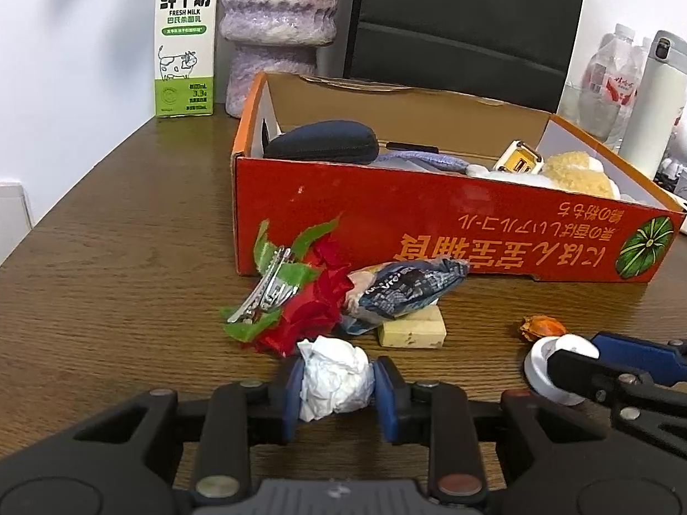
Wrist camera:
### Determine the bigger item in real life: the dark snack wrapper or the milk carton located at (186, 23).
the milk carton

### Would a person carrying the crumpled white paper ball over to the milk carton located at (186, 23) have to move it toward the right or the left side of the photo?
left

### When the dark snack wrapper is moved to the metal hair clip, does it go right or left in the photo?
left

### So if the dark snack wrapper located at (405, 286) were to go to where the purple vase located at (278, 9) is, what's that move in the camera's left/right, up/down and forward/back? Report lengths in millimetres.
left 92 mm, up 270 mm, forward 179 mm

### Camera-relative depth: does the milk carton located at (186, 23) move closer or farther to get to the beige eraser block located at (412, 333)?
closer

### If someone slid the metal hair clip over to the purple vase, would it travel up or down in the frame?
up

### Moving the beige eraser block located at (412, 333) toward the purple vase: is that a move to the left or to the right in this view?
left

